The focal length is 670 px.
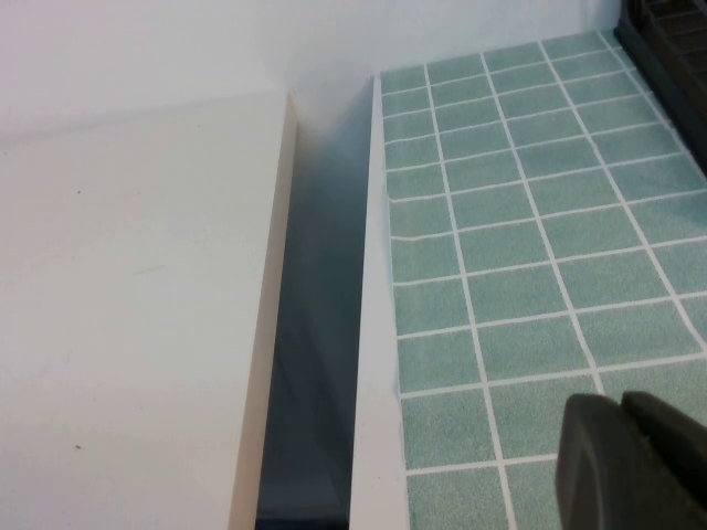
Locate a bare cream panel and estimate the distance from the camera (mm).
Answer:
[123, 309], 438 mm

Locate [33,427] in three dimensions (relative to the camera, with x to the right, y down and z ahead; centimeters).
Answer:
(-18.0, 8.7, 37.8)

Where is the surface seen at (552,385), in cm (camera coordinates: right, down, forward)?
(10.0, 5.8, 34.4)

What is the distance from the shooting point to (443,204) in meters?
0.47

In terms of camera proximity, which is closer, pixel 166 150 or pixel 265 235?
pixel 265 235

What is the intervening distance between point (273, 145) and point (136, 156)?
0.413 feet

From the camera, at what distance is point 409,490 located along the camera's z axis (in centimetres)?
31.8

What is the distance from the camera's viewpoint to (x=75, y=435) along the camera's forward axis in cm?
36.8

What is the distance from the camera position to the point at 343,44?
0.60 meters

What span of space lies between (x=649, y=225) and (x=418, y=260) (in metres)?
0.14

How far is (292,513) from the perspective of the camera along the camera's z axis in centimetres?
109.2

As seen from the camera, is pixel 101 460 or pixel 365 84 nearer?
pixel 101 460

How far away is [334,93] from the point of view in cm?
62.8

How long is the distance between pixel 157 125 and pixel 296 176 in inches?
5.56

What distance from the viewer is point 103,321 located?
43.4 cm

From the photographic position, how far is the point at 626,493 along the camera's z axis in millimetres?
82

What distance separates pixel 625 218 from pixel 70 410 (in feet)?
1.15

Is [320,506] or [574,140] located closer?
[574,140]
